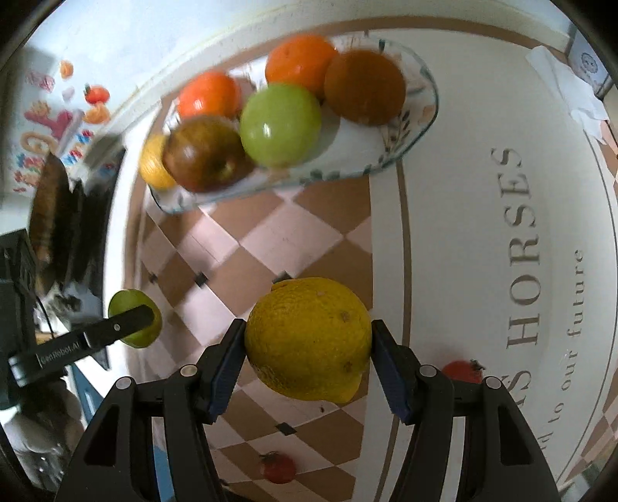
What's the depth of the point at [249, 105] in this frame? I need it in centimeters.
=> roughly 12.2 cm
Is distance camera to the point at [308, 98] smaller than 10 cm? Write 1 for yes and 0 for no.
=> 0
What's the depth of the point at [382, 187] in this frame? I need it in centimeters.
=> roughly 14.8 cm
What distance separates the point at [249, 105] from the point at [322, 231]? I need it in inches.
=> roughly 3.8 in
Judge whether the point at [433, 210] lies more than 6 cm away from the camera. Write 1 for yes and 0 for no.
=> 1
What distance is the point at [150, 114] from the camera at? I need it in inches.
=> roughly 11.3 in
